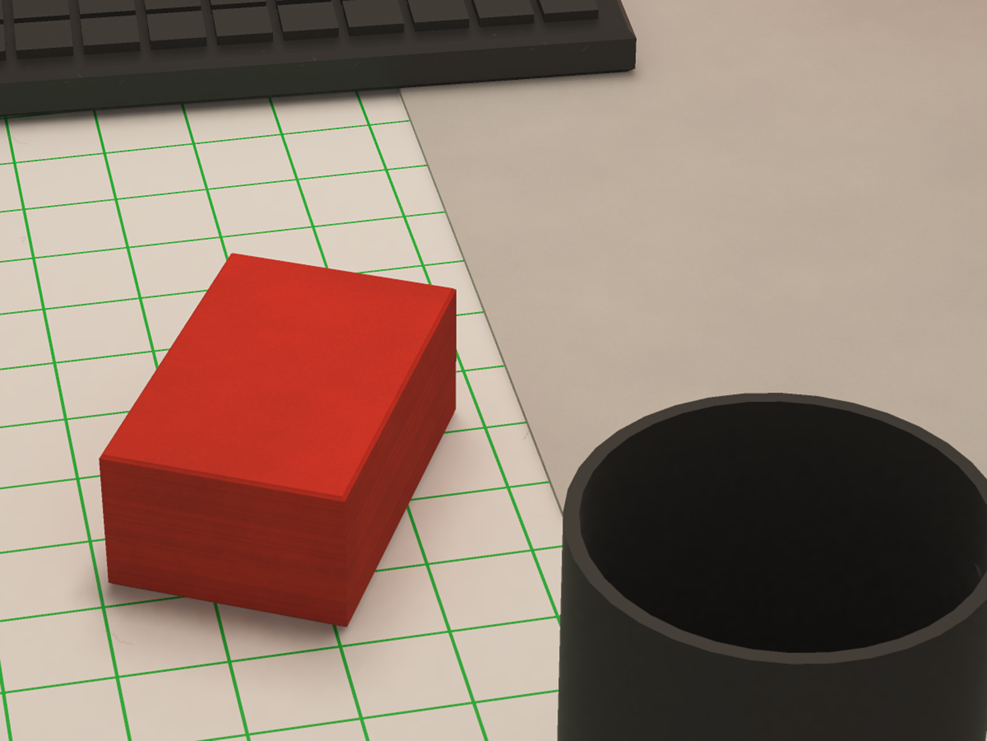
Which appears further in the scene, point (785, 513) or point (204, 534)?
point (204, 534)

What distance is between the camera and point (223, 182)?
0.882m

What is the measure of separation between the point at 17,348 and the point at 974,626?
0.320m

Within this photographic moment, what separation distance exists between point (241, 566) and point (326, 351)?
0.059 metres

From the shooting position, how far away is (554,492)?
0.764 metres

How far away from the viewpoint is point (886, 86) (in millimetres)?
926

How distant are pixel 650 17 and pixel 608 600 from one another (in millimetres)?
411

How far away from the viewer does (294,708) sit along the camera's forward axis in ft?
2.297

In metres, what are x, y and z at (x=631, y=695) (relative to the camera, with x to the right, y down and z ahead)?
(0.025, 0.059, 0.582)

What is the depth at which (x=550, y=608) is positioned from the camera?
0.730 meters

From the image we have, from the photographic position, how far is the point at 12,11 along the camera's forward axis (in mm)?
930

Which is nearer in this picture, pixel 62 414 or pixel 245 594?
pixel 245 594

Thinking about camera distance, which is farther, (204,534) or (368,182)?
(368,182)

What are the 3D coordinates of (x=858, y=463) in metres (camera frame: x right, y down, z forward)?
(0.072, 0.018, 0.631)

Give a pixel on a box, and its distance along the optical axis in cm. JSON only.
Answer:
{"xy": [281, 439], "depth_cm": 72.0}

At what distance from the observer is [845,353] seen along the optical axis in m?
0.813

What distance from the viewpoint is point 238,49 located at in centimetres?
91.2
